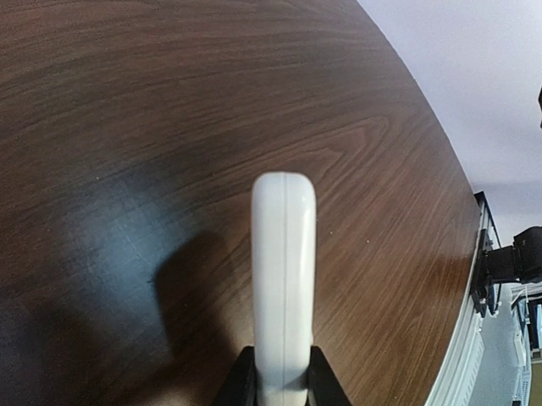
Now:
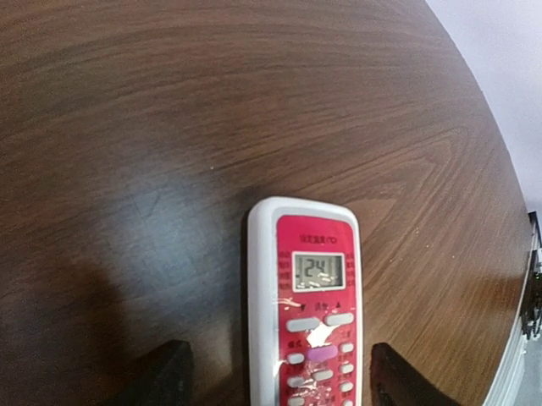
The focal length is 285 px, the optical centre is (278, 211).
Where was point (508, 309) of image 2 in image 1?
[452, 289]
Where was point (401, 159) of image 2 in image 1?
[297, 151]
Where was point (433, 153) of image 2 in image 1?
[340, 143]
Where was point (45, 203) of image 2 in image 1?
out of view
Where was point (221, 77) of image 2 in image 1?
[109, 99]
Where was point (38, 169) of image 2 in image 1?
out of view
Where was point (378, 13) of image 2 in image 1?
[289, 14]
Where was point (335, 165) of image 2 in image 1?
[217, 164]
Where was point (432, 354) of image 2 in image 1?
[350, 338]
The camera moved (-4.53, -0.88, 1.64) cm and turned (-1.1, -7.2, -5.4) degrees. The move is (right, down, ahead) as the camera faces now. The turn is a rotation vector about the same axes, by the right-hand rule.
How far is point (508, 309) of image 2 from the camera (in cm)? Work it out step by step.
Match in image 1: (452, 289)
Lens distortion: too large to triangulate
Estimated depth ≈ 28.2 cm
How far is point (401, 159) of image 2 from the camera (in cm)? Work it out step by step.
Match in image 1: (297, 151)
Lens distortion: too large to triangulate
Estimated depth ≈ 19.7 cm
